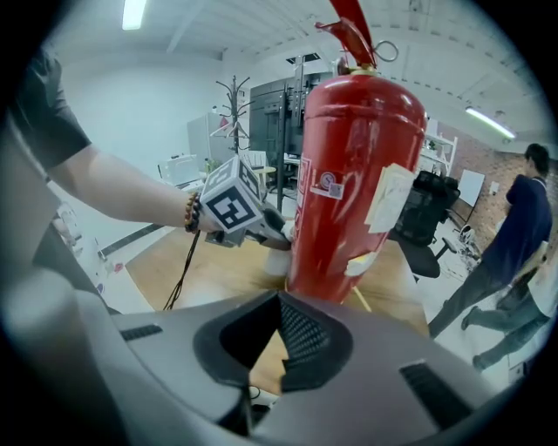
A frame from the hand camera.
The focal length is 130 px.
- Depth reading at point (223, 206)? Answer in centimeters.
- 16.7 cm.
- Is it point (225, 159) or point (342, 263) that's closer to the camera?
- Point (342, 263).
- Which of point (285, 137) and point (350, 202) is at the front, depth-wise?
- Point (350, 202).
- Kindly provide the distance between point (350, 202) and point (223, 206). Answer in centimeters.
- 14.8 cm.
